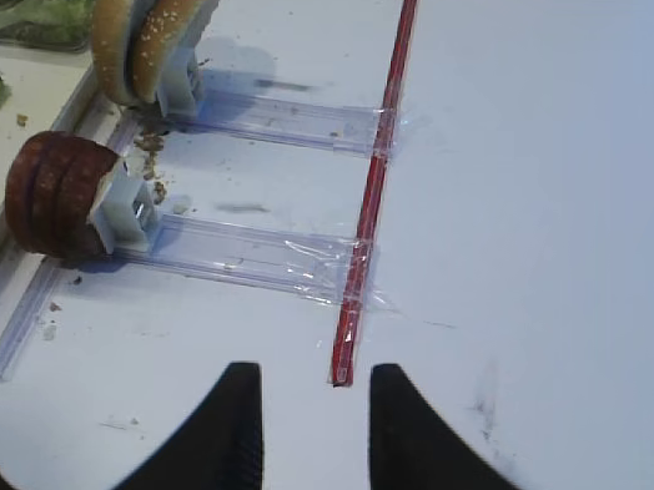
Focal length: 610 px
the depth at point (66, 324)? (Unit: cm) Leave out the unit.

31.6

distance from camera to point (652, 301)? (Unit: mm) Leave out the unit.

327

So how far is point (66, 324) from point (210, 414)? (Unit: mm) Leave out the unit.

250

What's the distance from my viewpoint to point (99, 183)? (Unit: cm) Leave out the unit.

30.2

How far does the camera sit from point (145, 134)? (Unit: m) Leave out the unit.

0.394

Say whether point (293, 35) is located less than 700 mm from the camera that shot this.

Yes

